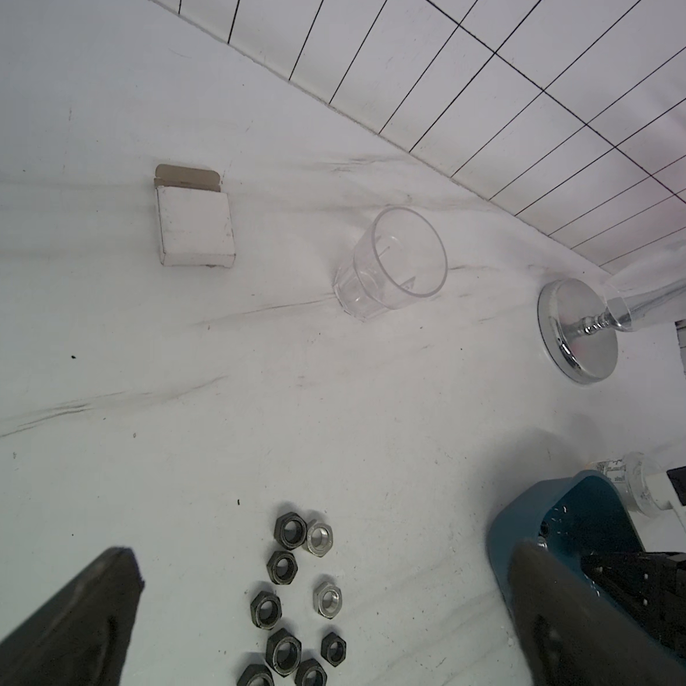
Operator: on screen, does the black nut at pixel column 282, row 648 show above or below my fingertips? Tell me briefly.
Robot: The black nut at pixel column 282, row 648 appears below the fingertips in the picture.
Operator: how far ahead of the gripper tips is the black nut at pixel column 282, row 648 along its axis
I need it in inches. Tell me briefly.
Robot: Roughly 4.1 in.
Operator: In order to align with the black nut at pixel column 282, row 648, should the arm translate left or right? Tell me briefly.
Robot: That's left.
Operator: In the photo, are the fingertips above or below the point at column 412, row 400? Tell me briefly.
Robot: The fingertips appear below the point at column 412, row 400 in the photo.
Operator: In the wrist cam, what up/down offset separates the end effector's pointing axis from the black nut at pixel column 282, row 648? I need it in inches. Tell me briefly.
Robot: Move 9.6 in down.
